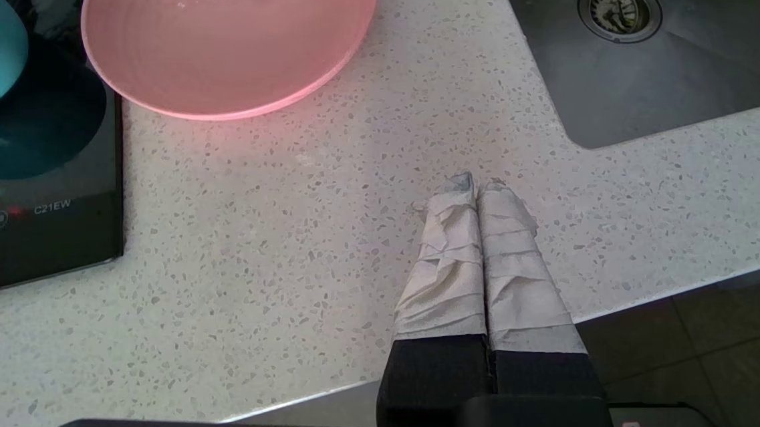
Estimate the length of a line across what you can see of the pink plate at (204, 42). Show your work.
Physical size ≈ 17.9 cm
Endpoints: (83, 42), (361, 42)
Size in the image = 361 − 83 = 278 px
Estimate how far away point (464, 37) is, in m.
0.311
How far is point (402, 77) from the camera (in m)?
0.304
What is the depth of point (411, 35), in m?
0.313
